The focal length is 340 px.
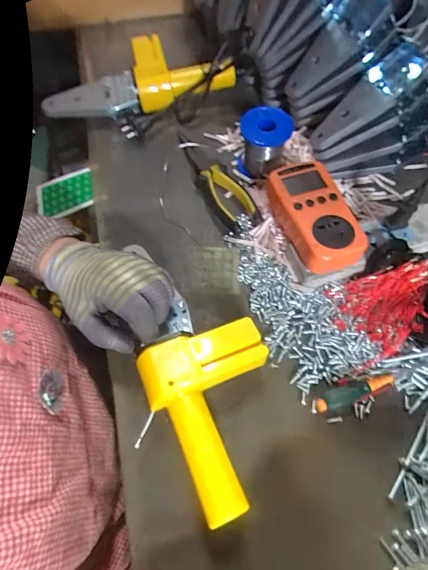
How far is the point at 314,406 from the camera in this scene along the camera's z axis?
1.048ft

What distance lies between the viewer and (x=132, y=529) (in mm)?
277

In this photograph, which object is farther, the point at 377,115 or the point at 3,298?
the point at 377,115

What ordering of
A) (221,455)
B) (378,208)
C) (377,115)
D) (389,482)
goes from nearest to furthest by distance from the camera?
(221,455) → (389,482) → (377,115) → (378,208)

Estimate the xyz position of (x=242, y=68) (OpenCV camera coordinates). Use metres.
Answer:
(0.043, -0.327, 0.509)

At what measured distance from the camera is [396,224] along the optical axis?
0.367 meters

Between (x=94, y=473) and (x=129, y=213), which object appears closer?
(x=94, y=473)

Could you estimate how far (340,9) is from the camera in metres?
0.394

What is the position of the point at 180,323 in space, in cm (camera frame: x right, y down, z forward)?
(-3.4, 3.9, 33.7)

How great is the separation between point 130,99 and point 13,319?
36.6 centimetres

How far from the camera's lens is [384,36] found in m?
0.384

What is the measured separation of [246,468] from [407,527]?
0.449 feet

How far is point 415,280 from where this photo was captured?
0.342 metres

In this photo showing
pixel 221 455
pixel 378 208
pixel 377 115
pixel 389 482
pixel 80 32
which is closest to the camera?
pixel 221 455

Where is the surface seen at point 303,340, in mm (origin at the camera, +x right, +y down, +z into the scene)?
(93, 58, 350)

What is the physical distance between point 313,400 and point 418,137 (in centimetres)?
33.7

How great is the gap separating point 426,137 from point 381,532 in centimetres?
42.4

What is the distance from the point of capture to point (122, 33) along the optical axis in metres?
0.540

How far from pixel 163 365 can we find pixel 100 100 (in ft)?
1.346

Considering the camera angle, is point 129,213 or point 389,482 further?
point 129,213

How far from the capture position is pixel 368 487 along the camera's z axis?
11.59 inches

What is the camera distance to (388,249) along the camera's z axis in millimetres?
348

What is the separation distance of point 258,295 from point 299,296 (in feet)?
0.144
